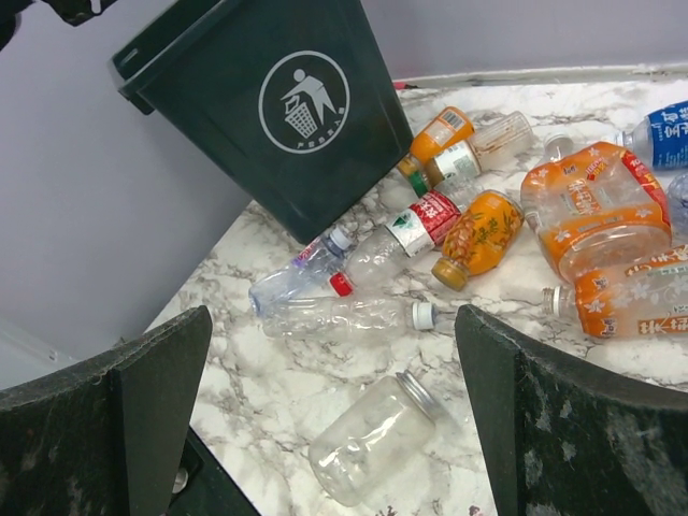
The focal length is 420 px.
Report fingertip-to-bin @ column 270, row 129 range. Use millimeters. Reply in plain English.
From the end effector fingertips to the bin @ column 270, row 129 it is 447 millimetres.
